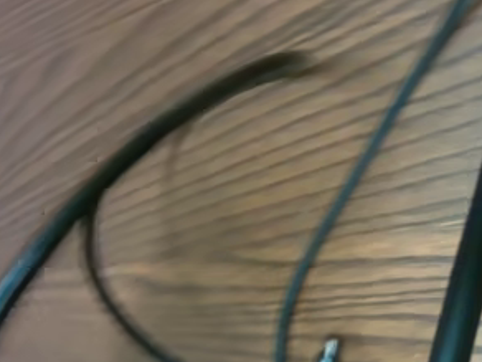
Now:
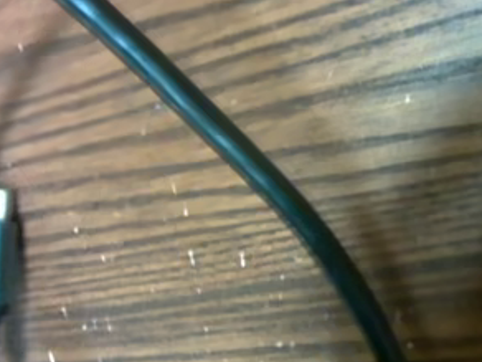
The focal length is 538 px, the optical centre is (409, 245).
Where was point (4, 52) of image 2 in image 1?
[169, 280]
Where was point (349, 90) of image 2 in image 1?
[309, 335]
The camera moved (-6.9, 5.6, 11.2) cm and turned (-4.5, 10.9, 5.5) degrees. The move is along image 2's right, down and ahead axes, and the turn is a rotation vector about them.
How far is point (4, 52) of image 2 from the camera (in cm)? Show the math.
Match in image 1: (169, 280)
Lens distortion: too large to triangulate
Estimated depth ~ 12.4 cm
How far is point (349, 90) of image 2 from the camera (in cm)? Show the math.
Match in image 1: (309, 335)
Lens distortion: small
Corrected for the turn = (309, 335) rotated by (4.5, -10.9, -5.5) degrees = (207, 310)
Shift in y = 310 - 90 = 220 px
Pixels from centre = 310 - 245 = 65 px
Depth = (focal length * move down - pixels from centre * move ahead) / shift = (538 * 5.6 - 65 * 11.2) / 220 = (3012.8 - 728) / 220 = 2284.8 / 220 = 10.4 cm
